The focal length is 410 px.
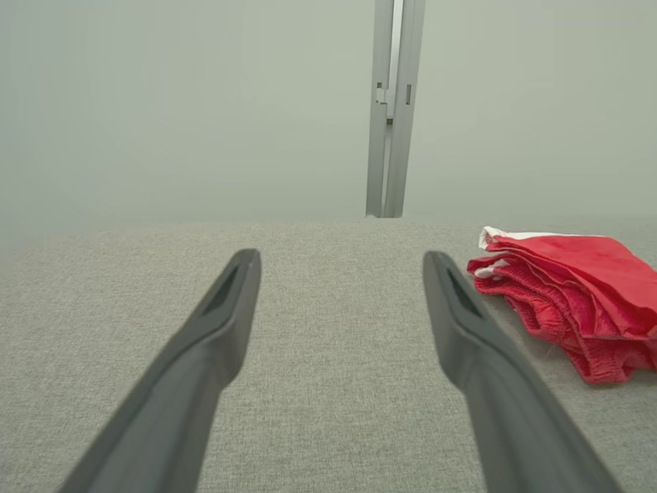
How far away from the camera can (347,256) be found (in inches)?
16.38

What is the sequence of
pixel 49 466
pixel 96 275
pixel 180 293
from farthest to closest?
pixel 96 275 → pixel 180 293 → pixel 49 466

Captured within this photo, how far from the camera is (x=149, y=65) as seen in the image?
2.290 ft

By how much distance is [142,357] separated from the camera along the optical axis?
290mm

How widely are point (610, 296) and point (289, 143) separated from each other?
0.628 metres

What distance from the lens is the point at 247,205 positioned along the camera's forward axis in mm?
829

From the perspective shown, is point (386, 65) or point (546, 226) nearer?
point (546, 226)

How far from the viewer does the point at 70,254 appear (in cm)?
43.7

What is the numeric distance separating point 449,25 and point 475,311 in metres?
0.748

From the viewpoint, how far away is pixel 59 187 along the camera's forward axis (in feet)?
2.573

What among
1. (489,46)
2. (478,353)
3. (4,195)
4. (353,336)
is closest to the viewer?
(478,353)

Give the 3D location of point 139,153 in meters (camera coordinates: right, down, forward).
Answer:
(-0.360, -0.179, 0.766)

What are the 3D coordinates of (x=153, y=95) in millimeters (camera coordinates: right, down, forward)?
(-315, -274, 721)

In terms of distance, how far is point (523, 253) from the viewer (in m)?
0.303

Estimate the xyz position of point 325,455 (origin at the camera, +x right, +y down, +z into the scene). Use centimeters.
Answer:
(-0.1, 11.7, 22.8)

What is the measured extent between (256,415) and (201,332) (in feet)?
0.641

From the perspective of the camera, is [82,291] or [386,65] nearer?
[82,291]

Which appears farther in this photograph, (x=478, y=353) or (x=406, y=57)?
(x=406, y=57)

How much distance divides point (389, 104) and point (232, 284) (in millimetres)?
733

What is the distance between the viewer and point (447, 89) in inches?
29.18

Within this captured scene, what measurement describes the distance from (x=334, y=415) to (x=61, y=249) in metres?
0.379

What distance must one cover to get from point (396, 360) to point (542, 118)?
69.7 cm

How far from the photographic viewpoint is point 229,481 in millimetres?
215
